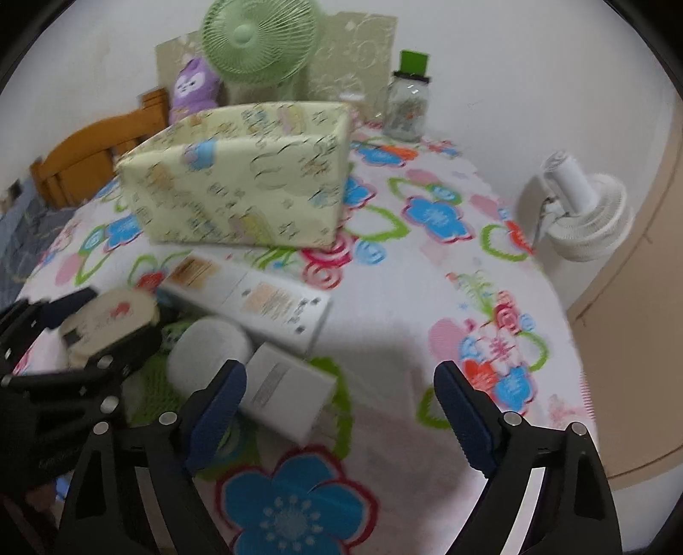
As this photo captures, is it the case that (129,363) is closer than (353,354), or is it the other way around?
(129,363)

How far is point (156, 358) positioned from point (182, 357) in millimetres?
40

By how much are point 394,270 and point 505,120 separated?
1.999ft

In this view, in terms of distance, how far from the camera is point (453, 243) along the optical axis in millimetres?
239

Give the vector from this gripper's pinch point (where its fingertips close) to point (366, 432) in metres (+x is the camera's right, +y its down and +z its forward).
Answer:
(0.014, 0.042, 0.003)

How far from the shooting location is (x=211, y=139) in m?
0.27

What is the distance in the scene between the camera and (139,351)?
10.6 cm

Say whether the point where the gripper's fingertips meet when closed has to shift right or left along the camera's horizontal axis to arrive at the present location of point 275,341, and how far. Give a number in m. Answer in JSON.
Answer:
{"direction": "left", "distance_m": 0.038}

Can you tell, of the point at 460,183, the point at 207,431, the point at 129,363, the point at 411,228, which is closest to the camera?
the point at 207,431

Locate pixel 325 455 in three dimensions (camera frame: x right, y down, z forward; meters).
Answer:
(-0.007, 0.088, 0.123)

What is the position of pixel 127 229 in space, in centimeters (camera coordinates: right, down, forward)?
(-26.3, -7.8, 24.0)

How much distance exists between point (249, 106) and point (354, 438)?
33.8cm

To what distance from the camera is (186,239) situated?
21.2cm

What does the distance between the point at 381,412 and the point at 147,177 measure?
0.24 metres

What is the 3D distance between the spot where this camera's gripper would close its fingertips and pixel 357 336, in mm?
44

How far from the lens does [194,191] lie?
16.8 centimetres

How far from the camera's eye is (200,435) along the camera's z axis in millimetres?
66

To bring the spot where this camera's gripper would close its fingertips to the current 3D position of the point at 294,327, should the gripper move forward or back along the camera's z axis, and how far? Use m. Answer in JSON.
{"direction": "forward", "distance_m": 0.021}

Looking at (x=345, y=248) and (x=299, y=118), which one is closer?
(x=345, y=248)

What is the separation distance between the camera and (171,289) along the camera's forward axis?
0.524ft

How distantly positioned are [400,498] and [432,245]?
0.682ft

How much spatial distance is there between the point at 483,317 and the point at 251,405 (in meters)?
0.17

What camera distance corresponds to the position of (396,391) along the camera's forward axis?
148 mm

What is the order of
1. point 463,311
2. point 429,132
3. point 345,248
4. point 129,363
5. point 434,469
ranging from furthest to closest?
point 429,132 → point 345,248 → point 463,311 → point 434,469 → point 129,363

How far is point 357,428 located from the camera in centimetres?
13.3

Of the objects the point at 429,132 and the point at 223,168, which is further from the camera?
the point at 429,132

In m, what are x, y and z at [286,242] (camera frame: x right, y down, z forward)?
(-0.043, -0.041, 0.207)
